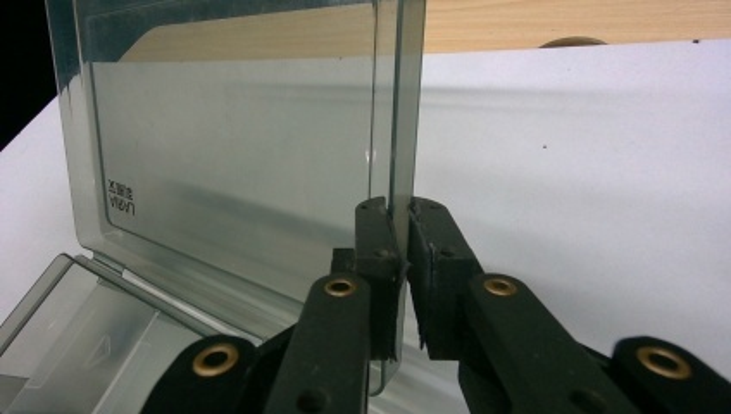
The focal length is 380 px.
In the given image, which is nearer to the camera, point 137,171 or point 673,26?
point 137,171

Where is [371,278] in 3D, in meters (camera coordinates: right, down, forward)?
(0.002, 0.015, 0.078)

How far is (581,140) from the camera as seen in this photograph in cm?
16.6

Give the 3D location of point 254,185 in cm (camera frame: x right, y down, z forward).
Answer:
(-4.4, -0.9, 14.9)

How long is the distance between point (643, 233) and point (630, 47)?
10.1 cm

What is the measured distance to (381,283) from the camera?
78 mm

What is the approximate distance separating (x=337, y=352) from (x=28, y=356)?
22.4 cm

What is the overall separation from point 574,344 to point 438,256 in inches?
1.14

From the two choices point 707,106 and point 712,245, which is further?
point 707,106

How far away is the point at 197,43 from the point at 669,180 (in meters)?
0.193

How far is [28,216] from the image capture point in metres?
0.324

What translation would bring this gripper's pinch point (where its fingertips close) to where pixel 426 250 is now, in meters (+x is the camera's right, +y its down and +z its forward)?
(0.005, 0.001, -0.029)

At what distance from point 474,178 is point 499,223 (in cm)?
2.7

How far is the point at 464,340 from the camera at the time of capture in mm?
77

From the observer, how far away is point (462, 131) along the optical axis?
194 millimetres

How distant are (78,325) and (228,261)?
7.8cm

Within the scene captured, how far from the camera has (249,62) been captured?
0.133m

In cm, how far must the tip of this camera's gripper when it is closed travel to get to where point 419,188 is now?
7.8

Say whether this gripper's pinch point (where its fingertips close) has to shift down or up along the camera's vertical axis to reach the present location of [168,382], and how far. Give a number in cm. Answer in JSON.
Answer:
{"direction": "down", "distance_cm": 1.7}

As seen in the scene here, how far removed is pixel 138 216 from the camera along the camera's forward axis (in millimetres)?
189

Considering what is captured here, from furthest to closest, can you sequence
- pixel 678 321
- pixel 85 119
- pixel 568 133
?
pixel 85 119, pixel 568 133, pixel 678 321

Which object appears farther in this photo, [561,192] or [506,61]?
[506,61]

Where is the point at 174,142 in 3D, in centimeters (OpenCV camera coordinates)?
(-8.5, -2.9, 16.8)

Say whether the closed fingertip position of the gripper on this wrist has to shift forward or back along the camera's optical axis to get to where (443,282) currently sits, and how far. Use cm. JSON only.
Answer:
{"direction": "back", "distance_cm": 3.5}

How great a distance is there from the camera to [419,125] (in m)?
0.209

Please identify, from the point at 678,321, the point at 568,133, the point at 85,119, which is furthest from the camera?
the point at 85,119

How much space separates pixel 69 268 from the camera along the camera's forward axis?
0.203 meters
